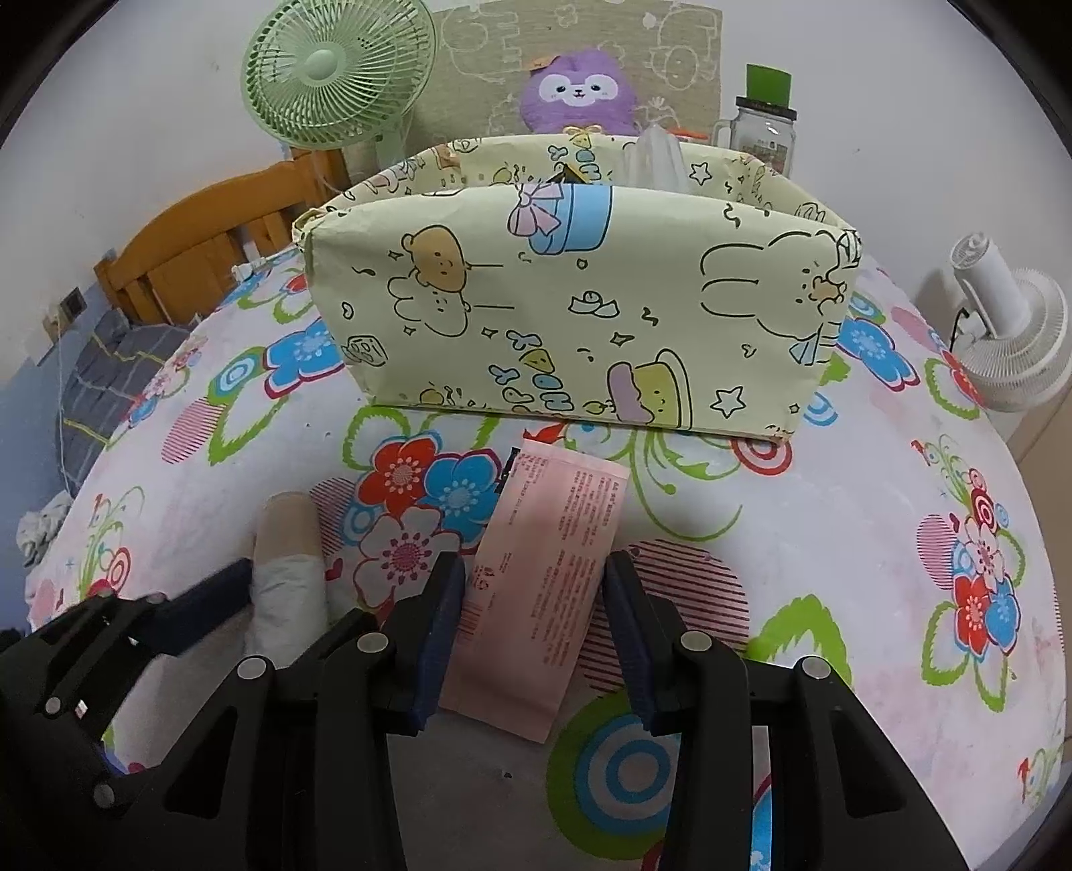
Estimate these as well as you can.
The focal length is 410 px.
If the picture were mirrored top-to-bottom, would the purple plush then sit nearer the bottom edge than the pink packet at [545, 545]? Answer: yes
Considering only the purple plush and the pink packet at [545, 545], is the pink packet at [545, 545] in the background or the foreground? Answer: the foreground
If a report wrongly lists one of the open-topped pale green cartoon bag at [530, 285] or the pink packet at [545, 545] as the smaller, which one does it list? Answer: the open-topped pale green cartoon bag
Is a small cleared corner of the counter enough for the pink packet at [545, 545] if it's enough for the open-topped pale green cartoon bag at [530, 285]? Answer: yes
